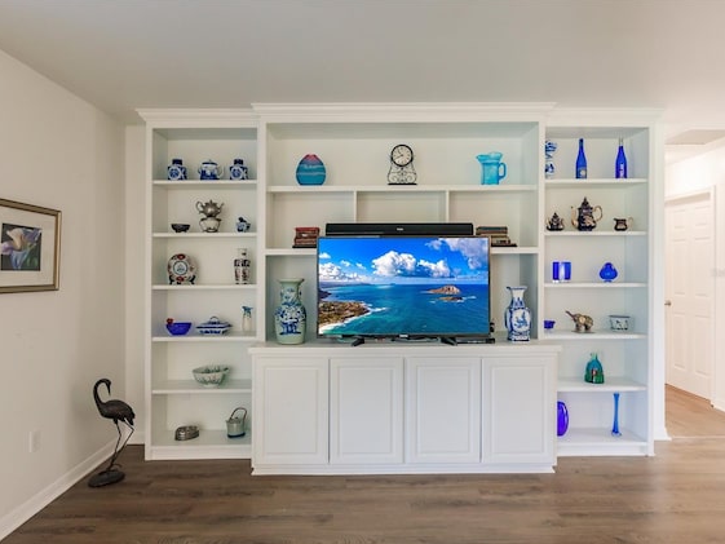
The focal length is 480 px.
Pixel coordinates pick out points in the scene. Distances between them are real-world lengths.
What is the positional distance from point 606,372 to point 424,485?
175cm

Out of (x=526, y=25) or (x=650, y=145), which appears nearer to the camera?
(x=526, y=25)

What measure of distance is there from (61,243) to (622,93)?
354 cm

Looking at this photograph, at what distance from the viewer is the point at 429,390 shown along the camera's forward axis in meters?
3.04

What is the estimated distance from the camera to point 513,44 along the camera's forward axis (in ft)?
7.65

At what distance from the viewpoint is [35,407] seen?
2.55 m

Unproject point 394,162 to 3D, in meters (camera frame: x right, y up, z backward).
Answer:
(0.23, 0.78, -3.38)

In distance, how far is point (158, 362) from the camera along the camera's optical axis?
337 centimetres

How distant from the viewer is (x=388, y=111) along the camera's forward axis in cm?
317

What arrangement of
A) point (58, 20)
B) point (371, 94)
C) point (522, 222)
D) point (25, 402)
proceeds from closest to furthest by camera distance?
point (58, 20) → point (25, 402) → point (371, 94) → point (522, 222)

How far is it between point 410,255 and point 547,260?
124 cm

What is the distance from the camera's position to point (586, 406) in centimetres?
366

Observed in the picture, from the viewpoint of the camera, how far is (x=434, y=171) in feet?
11.8

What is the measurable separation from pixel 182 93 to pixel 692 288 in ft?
16.9

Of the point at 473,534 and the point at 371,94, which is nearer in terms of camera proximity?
the point at 473,534

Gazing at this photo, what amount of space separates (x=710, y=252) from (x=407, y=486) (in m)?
3.91

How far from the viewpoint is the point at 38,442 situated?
257cm

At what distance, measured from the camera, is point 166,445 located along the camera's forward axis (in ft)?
10.7

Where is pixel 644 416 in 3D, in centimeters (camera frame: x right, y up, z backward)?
(197, -101, -342)

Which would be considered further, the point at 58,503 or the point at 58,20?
the point at 58,503

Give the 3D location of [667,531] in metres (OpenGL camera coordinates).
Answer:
(1.52, -1.30, -2.44)

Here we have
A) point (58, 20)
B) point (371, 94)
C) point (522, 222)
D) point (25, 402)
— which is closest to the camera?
point (58, 20)

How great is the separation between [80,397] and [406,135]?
281cm
